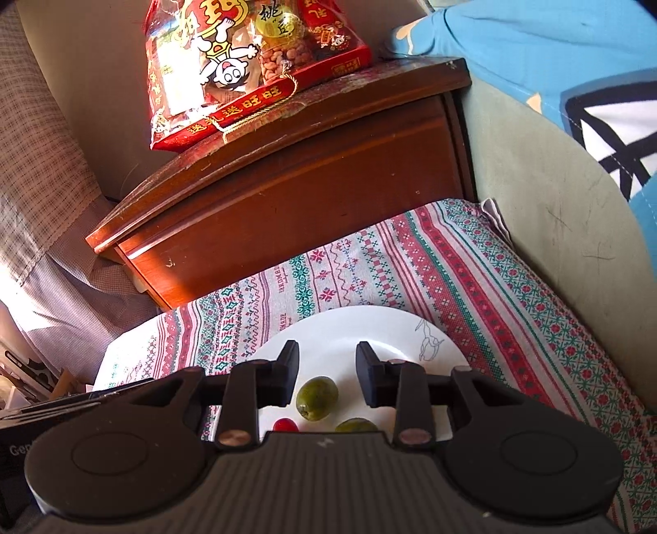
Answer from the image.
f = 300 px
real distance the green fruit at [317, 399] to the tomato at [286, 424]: 3.3 cm
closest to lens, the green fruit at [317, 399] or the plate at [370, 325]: the green fruit
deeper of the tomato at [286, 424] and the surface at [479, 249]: the surface at [479, 249]
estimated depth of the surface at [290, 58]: 36.1 cm
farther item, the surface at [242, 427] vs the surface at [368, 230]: the surface at [368, 230]
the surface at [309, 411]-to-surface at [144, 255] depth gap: 15.7 cm
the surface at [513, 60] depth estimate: 13.7 cm
